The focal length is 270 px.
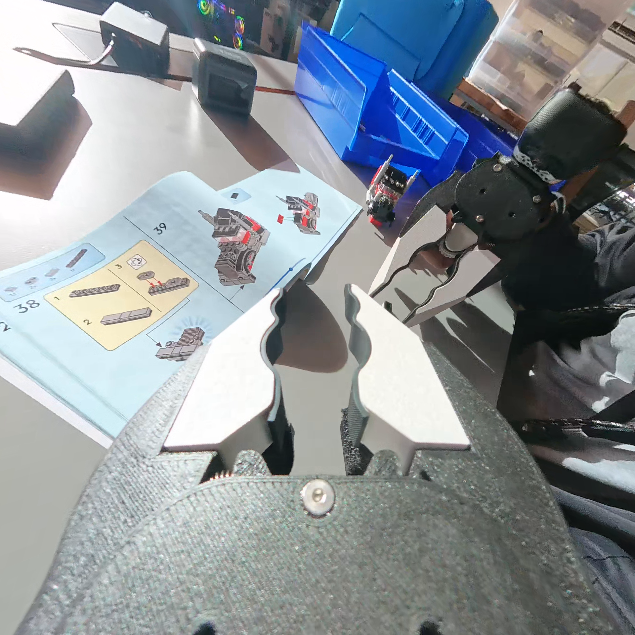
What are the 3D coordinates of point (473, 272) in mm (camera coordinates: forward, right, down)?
(230, 135, -39)

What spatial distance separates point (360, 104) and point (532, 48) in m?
1.669

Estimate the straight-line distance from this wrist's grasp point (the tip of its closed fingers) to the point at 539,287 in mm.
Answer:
361

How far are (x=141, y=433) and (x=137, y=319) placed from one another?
12.8cm

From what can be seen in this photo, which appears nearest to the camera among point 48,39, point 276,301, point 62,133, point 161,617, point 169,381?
point 161,617

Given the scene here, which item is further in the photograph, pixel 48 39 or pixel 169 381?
pixel 48 39

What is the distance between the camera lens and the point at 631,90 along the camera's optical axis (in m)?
4.215

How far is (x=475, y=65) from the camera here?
1.390 metres

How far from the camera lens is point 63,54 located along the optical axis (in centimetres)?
31.0

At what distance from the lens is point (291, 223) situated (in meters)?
0.293

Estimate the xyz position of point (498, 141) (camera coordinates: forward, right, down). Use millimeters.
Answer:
(615, 418, -407)

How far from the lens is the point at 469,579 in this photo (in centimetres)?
4.1

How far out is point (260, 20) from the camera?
10.141ft

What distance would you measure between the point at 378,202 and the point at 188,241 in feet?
0.850

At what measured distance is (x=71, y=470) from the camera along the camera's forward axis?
12.1 centimetres

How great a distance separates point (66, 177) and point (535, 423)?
47.3 centimetres

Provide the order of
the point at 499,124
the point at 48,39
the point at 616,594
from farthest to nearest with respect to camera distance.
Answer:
1. the point at 499,124
2. the point at 48,39
3. the point at 616,594

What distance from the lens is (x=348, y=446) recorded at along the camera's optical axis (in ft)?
0.577

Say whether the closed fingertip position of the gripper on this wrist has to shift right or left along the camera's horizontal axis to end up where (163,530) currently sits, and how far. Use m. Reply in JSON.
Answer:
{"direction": "left", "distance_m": 0.027}

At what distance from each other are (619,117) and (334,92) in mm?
1861

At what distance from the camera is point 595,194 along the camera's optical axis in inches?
69.87

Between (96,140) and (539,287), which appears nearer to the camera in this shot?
(96,140)

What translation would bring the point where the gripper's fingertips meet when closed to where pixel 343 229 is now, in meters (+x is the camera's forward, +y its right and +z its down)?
(0.175, 0.032, -0.092)

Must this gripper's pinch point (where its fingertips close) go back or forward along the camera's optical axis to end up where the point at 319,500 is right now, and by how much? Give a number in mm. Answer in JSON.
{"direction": "back", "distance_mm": 99}

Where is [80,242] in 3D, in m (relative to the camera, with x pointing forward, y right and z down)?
(0.181, -0.161, -0.051)

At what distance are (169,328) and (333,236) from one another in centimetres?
20.5

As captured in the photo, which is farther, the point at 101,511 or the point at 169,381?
the point at 169,381
